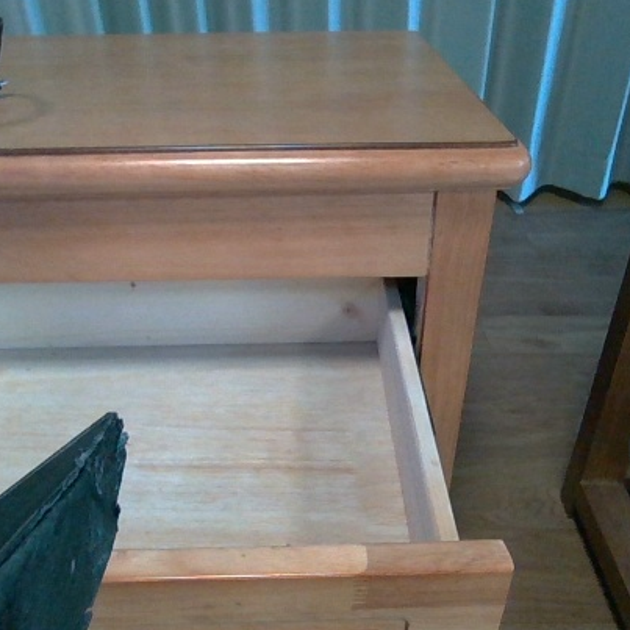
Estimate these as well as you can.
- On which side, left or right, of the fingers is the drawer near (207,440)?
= left
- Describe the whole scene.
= A wooden piece of furniture stands on a wood-look floor with its drawer pulled open and the visible part of the drawer empty. Blue-grey curtains hang in the background, and part of another wooden item shows at the right edge. A dark, rough-edged gripper finger reaches in from the lower left.
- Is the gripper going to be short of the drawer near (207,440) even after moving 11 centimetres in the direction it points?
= yes
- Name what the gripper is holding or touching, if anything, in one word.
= Nothing
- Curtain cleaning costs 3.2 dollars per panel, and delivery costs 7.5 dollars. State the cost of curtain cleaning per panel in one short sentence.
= Curtain cleaning costs 3.2 dollars per panel.
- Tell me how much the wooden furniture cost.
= Can't tell from the photo.
